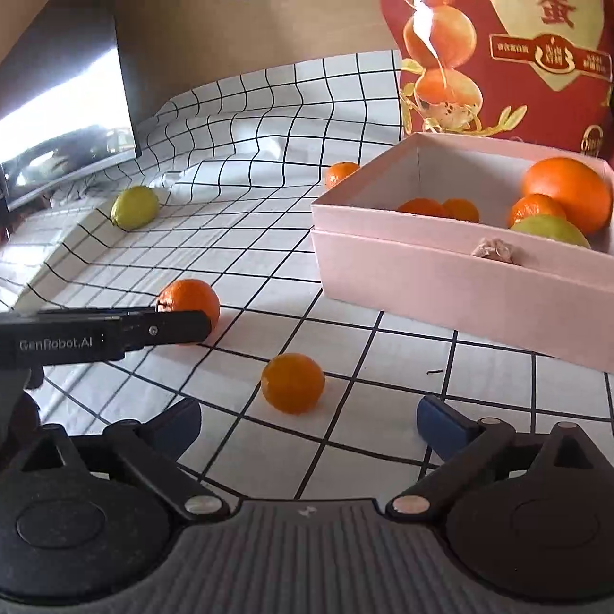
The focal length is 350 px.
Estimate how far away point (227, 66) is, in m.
0.431
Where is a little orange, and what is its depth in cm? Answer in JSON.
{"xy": [293, 383], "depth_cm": 15.8}
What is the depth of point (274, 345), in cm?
21.1
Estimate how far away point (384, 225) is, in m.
0.176
